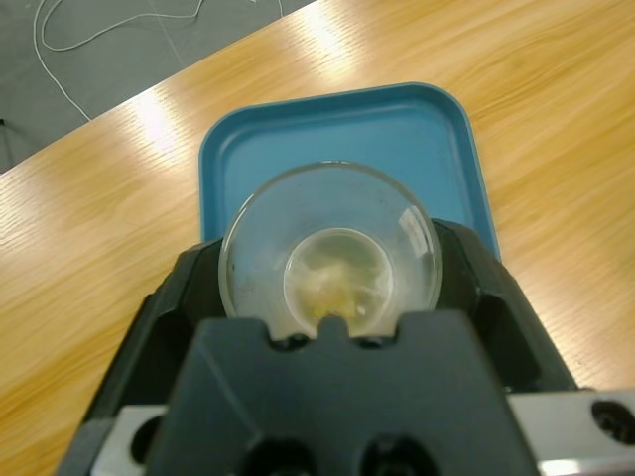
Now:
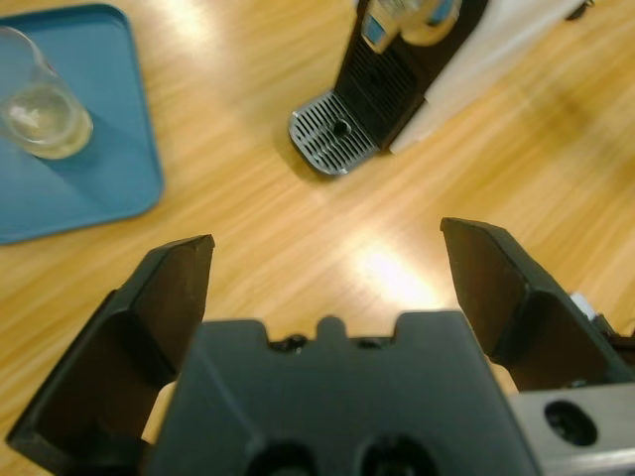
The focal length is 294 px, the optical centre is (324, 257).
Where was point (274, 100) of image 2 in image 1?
out of view
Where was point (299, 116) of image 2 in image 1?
out of view
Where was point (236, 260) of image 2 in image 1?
out of view
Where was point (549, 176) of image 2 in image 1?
out of view
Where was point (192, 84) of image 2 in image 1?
[565, 228]
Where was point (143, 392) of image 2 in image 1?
on the gripper
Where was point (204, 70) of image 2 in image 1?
[584, 202]
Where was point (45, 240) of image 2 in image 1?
out of view
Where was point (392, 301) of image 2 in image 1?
out of view
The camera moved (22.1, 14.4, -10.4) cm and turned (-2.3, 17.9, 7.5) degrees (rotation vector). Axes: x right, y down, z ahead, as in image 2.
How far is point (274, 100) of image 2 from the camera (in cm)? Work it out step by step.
Same point in image 1: out of view, so can't triangulate
Depth ≈ 33.0 cm
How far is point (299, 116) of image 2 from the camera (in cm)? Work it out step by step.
Same point in image 1: out of view, so can't triangulate
Depth ≈ 30.5 cm
